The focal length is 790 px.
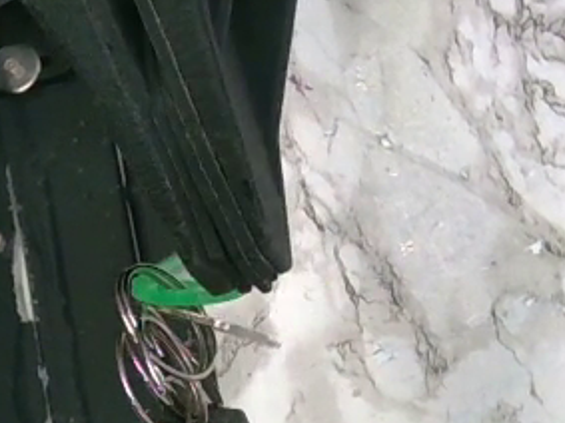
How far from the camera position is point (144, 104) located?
12.1 cm

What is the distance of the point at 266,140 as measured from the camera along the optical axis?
0.472 feet

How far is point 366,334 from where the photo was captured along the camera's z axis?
0.407m

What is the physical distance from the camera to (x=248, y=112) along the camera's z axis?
0.139 m

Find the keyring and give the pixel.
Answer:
[160, 362]

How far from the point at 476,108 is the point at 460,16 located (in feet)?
0.173

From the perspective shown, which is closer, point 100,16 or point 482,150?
point 100,16

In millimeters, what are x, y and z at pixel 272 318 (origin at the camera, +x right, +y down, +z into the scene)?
(-5, 57, 413)

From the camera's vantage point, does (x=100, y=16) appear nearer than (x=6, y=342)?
Yes

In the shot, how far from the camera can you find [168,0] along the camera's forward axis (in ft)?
0.386

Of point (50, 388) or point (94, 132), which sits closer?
point (50, 388)

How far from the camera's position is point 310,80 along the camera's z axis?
445mm

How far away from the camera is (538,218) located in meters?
0.415

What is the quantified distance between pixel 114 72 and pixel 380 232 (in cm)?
31.2

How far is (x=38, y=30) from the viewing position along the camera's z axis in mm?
459

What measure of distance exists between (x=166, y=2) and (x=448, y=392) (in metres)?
0.320

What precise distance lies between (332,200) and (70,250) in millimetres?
147

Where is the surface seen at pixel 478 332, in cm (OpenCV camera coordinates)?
(10.0, 6.2, 40.3)
